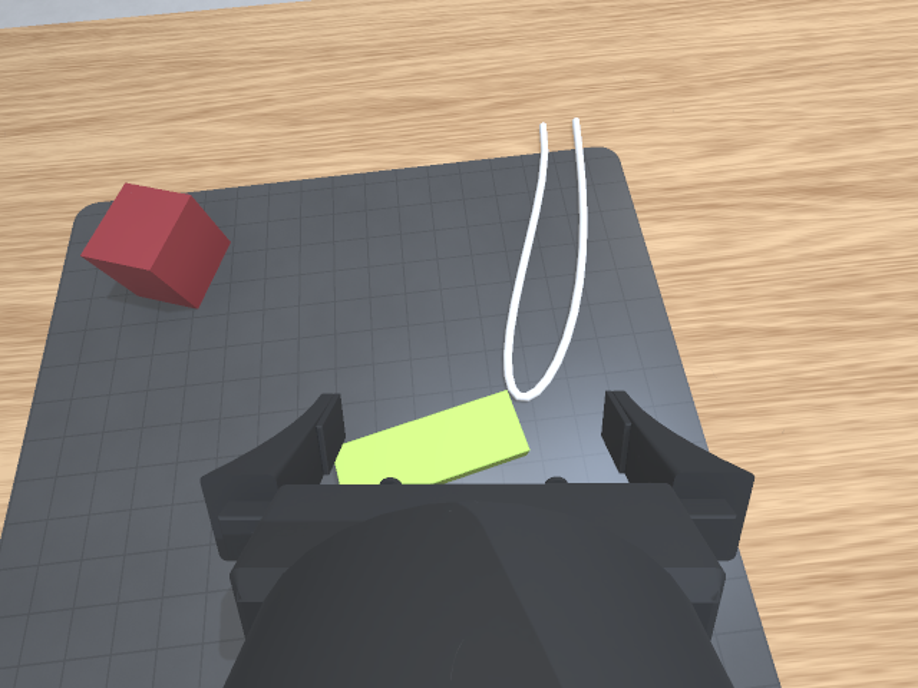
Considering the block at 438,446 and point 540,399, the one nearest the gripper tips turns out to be the block at 438,446.
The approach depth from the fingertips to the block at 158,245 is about 15.6 centimeters.
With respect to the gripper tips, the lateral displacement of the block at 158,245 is 19.2 centimeters left.
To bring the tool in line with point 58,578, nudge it left.
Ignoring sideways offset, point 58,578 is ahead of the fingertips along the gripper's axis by 6.8 centimeters.
